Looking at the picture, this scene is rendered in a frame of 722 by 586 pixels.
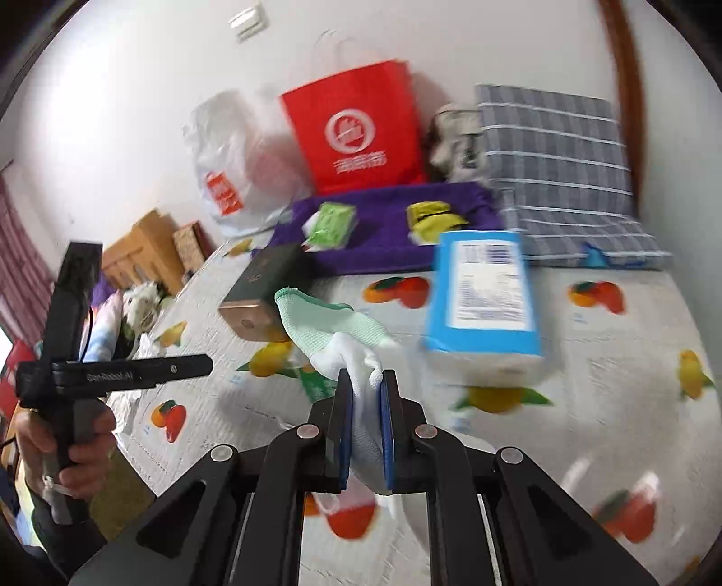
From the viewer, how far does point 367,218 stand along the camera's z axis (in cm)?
47.4

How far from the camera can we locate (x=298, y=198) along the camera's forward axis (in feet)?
1.79

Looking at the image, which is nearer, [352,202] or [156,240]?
[352,202]

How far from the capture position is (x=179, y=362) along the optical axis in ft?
0.54

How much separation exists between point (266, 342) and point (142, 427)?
237 millimetres

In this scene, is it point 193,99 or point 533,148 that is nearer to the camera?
point 533,148

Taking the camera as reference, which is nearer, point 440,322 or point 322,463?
point 322,463

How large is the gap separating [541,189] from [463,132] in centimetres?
16.5

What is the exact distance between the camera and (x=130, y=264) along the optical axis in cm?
101.0

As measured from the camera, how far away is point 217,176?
450mm

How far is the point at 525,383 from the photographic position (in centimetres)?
19.9

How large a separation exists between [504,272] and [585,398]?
137 mm

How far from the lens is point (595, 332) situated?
0.690 feet

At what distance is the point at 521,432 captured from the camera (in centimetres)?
17.8

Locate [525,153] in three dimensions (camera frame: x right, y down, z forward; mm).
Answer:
(237, -229, 319)

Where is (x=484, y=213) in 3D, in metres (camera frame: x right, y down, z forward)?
(0.163, -0.130, 0.348)
